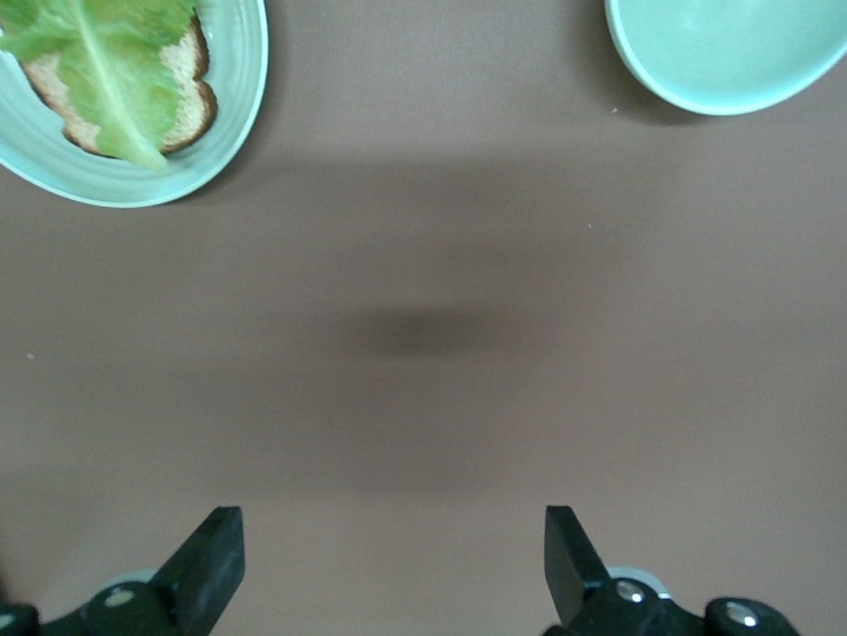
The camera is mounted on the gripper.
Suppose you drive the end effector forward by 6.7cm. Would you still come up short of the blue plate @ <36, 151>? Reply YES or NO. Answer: YES
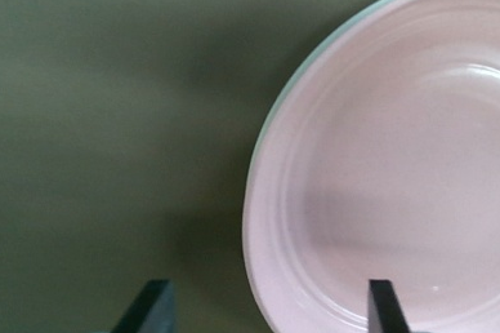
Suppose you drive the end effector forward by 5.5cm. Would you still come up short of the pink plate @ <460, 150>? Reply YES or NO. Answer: YES
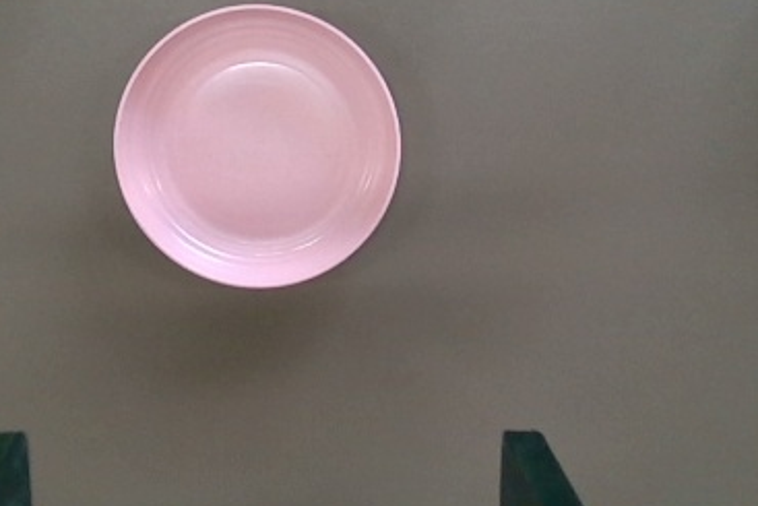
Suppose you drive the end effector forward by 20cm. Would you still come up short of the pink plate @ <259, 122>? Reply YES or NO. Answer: YES
